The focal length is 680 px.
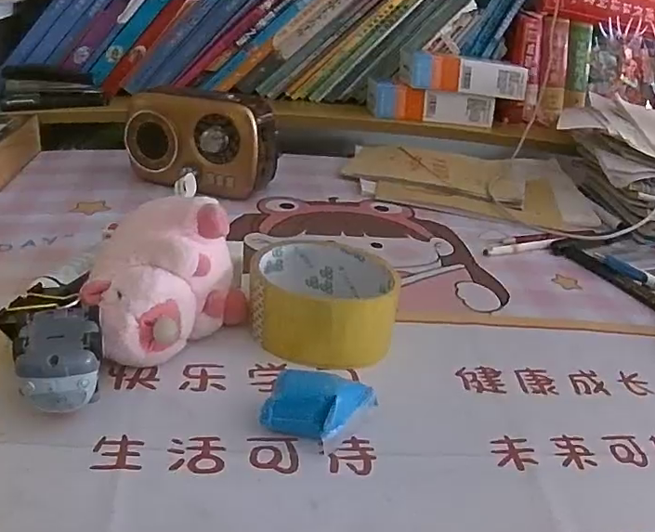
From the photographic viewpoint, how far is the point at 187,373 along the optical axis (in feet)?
1.205

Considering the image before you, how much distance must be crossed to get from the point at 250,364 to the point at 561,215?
1.323 feet

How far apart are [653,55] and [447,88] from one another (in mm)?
289

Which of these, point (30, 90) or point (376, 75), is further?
point (376, 75)

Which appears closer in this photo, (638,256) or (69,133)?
(638,256)

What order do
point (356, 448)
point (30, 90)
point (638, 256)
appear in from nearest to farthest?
point (356, 448)
point (638, 256)
point (30, 90)

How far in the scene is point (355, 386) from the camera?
336 mm

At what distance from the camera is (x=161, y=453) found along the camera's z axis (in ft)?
1.007

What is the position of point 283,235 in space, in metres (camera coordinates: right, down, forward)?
(-0.034, -0.024, 0.554)

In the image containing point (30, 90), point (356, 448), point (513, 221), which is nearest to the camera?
point (356, 448)

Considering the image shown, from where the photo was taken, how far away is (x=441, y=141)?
0.810 m

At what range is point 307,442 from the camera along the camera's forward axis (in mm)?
328

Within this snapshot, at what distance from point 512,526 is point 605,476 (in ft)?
0.238

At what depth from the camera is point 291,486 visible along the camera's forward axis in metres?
0.299

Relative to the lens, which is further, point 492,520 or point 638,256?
point 638,256

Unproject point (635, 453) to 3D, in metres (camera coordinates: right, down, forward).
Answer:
(0.175, 0.093, 0.350)

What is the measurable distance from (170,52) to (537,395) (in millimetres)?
596

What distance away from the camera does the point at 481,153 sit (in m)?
0.813

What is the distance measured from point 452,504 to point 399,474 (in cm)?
3.0

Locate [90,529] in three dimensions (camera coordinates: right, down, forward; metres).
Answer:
(-0.096, 0.108, 0.259)

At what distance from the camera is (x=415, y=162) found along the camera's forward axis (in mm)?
734

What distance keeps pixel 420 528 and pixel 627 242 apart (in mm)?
434

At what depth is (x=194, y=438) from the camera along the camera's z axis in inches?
12.64
